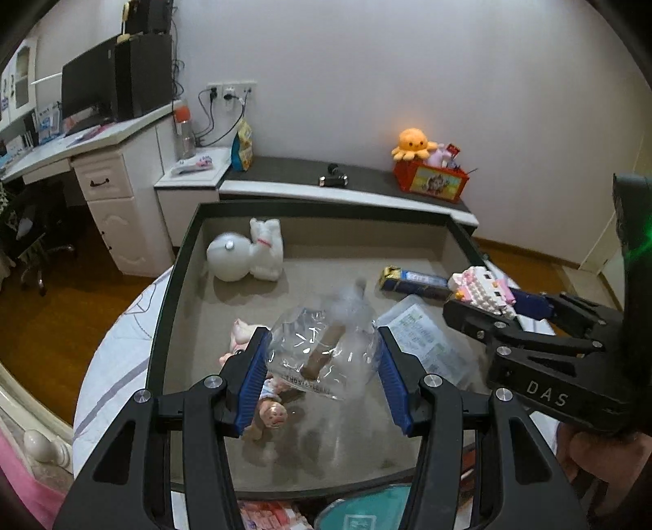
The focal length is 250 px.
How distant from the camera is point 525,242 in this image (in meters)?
1.540

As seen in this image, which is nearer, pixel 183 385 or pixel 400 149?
pixel 183 385

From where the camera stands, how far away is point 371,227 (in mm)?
261

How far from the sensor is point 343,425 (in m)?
0.150

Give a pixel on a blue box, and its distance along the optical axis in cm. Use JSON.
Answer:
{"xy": [416, 281], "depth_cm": 23.0}

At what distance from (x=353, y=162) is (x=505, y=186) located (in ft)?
3.331

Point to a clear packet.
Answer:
[428, 343]

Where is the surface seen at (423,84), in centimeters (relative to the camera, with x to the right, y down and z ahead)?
(48.3, -85.9, 86.9)

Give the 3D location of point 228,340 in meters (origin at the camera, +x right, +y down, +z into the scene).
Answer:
(-0.073, 0.057, 0.185)

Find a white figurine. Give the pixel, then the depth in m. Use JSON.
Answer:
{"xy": [249, 255], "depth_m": 0.205}

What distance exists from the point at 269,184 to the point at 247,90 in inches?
19.55

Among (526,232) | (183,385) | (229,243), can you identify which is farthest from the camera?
(526,232)

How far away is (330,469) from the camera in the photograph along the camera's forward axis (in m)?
0.127

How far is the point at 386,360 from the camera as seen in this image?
9.8 centimetres

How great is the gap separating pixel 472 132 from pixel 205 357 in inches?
57.79

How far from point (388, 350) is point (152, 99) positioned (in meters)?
1.191

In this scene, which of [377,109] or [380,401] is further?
[377,109]

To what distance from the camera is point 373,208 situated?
250 mm

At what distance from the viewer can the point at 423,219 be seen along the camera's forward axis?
264 millimetres

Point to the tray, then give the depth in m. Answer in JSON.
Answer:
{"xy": [175, 285], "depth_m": 0.161}

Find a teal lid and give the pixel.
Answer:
(367, 510)

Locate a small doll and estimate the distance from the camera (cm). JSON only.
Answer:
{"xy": [269, 408], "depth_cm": 12.3}

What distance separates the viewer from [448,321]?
0.474ft
